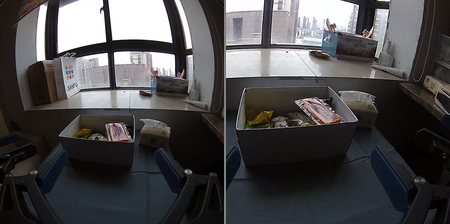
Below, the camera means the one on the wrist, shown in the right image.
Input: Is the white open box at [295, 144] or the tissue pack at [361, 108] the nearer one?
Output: white open box
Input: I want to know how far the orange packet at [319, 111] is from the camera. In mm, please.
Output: 439
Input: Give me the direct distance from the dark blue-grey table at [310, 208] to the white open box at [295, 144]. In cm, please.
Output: 15.4
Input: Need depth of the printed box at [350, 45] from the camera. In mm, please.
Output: 900
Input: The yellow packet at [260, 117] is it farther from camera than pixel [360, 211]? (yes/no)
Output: Yes
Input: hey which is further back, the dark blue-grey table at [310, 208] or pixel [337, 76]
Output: pixel [337, 76]
